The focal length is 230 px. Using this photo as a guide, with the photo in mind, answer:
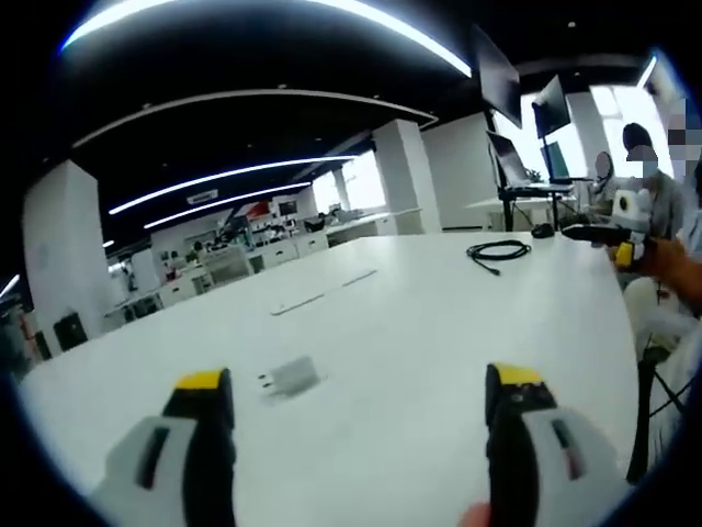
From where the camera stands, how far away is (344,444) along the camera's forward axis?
5.74 inches

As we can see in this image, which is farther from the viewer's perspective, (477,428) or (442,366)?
(442,366)

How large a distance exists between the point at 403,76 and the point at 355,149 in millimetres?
3116

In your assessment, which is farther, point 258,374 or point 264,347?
point 264,347

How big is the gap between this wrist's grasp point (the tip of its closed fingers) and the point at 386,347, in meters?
0.17

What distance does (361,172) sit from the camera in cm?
592.2

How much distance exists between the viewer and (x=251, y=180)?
561.4 cm

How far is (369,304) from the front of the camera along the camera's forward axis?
1.384ft

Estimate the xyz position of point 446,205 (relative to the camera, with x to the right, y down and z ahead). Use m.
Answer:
(2.295, -1.426, 5.345)

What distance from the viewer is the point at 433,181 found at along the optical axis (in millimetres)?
5428

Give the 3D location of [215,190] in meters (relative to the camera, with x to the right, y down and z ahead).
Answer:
(-3.839, -1.989, 5.293)

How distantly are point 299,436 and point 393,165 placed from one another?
15.956 ft

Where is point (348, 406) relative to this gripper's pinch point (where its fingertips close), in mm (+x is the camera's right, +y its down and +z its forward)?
(-4, 86, 65)

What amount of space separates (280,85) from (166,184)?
3373mm

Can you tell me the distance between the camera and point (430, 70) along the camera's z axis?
2468 millimetres

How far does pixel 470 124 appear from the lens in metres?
4.12

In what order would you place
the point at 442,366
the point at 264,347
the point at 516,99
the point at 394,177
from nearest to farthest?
1. the point at 442,366
2. the point at 264,347
3. the point at 516,99
4. the point at 394,177

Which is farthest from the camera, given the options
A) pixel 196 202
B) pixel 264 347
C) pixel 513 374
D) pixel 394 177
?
pixel 196 202

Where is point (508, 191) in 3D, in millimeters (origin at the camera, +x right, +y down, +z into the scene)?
(570, -265, 693)

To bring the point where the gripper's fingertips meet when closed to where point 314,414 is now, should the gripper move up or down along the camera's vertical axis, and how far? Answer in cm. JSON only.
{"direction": "down", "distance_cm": 9.5}

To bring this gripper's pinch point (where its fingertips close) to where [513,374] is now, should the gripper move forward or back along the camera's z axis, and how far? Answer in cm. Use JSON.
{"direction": "back", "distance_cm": 4.8}

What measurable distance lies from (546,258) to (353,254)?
70.5cm

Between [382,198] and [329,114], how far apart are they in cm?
277.8

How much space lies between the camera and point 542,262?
0.37 metres

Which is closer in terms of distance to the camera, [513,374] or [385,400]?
[513,374]

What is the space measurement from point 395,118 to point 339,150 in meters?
1.80

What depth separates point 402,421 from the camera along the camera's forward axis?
0.16 metres
